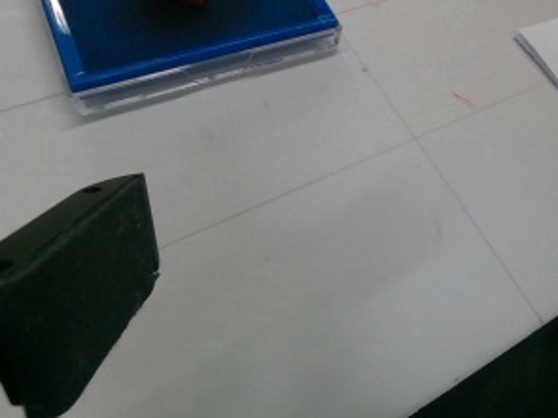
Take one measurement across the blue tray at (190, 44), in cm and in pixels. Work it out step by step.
True span ≈ 11.4 cm
Opposite edges: (59, 58), (301, 58)
Span in pixels = 301 − 59 = 242 px
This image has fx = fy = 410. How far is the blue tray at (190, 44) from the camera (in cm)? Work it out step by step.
Distance = focal length × true span ÷ span in pixels = 410 × 11.4 ÷ 242 = 19.3 cm
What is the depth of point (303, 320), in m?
0.169
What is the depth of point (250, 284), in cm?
17.2
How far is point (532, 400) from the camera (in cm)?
17.0
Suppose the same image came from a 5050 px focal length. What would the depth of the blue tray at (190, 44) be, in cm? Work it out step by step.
Distance = focal length × true span ÷ span in pixels = 5050 × 11.4 ÷ 242 = 237.9 cm
